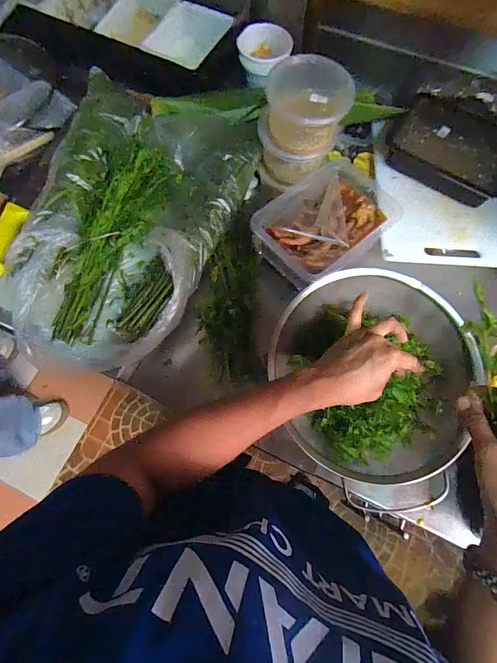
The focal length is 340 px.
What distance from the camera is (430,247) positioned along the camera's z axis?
0.523m

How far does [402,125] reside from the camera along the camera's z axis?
1.701ft

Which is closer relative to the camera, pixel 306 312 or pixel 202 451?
pixel 202 451

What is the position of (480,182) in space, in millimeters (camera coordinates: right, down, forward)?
(333, -214, 486)

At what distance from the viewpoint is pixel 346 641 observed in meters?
0.194

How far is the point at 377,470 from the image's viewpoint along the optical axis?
0.426 metres

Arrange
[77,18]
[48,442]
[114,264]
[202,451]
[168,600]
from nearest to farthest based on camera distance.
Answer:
1. [168,600]
2. [202,451]
3. [114,264]
4. [77,18]
5. [48,442]

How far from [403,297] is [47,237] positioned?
1.635ft

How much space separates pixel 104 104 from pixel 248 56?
25.6 centimetres

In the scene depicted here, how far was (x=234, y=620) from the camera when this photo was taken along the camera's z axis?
0.172m

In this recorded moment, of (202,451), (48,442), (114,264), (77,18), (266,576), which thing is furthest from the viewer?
(48,442)

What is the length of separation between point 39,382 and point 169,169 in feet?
3.404

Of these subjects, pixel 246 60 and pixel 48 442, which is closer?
pixel 246 60

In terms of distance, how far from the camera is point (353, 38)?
58.4 centimetres

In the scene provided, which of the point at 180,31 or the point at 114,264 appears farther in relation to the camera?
the point at 180,31

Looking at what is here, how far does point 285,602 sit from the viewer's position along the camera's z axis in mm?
198

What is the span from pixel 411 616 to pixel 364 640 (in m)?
0.074

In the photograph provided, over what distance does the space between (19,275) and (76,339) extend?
10.9cm

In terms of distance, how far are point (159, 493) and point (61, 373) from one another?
3.717 ft

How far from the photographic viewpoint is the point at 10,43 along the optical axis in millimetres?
614

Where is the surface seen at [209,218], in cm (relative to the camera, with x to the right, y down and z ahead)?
(-5.6, -16.0, 48.1)

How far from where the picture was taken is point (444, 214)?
1.703 ft

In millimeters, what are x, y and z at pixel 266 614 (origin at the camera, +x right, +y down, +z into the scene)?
(10, 155, 185)
